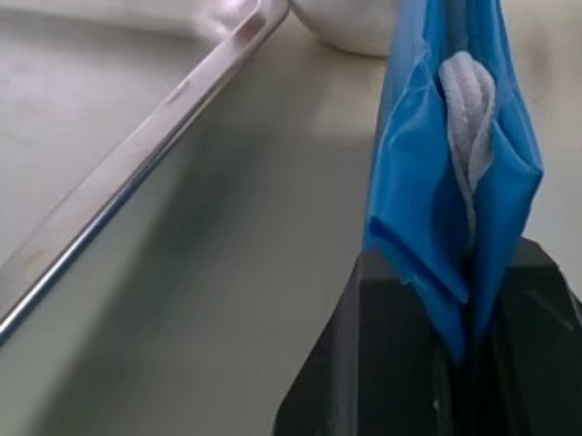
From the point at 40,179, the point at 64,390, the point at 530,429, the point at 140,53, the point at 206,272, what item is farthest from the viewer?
the point at 140,53

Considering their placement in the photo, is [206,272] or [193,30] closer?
[206,272]

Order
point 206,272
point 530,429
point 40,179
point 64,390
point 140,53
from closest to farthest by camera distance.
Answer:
point 530,429 → point 64,390 → point 206,272 → point 40,179 → point 140,53

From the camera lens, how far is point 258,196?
208 millimetres

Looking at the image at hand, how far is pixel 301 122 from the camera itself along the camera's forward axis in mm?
246

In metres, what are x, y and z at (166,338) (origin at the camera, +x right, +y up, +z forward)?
(-0.026, -0.025, 0.162)

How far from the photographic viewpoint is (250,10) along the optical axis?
0.965ft

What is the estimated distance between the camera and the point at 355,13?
27.0 centimetres

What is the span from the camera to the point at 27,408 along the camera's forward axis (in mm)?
147

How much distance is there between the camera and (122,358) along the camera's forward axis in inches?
6.19

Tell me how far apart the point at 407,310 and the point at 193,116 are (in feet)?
0.482

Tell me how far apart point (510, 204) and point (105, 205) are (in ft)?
0.379

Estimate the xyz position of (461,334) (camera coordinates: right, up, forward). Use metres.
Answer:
(0.017, -0.012, 0.073)

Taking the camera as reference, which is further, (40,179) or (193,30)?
(193,30)

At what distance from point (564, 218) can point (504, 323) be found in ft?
0.480

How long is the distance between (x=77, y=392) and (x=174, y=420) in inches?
0.83

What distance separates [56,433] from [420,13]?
10.0cm

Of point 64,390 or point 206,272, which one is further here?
point 206,272

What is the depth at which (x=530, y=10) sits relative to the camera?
0.356 meters

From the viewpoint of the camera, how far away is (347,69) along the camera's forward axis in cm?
28.1

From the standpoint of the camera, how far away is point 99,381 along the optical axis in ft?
0.501

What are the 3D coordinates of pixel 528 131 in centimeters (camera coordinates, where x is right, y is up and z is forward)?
(2.6, 0.9, 7.7)
